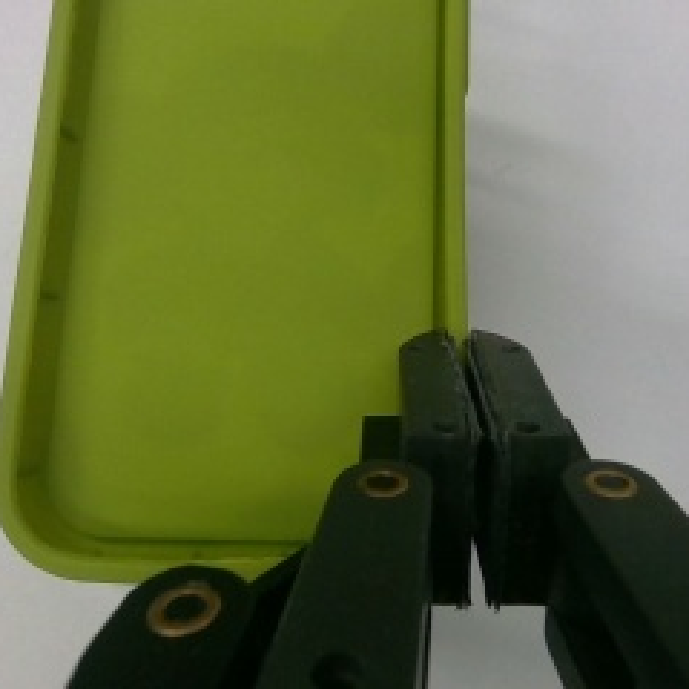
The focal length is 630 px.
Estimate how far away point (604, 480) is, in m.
0.068
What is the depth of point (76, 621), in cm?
15.3
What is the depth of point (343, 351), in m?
0.102
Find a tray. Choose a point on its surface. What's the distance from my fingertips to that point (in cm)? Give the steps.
Where the fingertips would meet: at (453, 380), depth ≈ 11.2 cm
Tray: at (242, 251), depth ≈ 10.4 cm
Forward = object depth − fingertip depth = 10.4 − 11.2 = -0.8 cm
Right of the fingertips ≈ -3.6 cm
Down from the fingertips ≈ -2.2 cm
Straight-line distance = √(forward² + right² + down²) = √((-0.8)² + (-3.6)² + (-2.2)²) = 4.3 cm
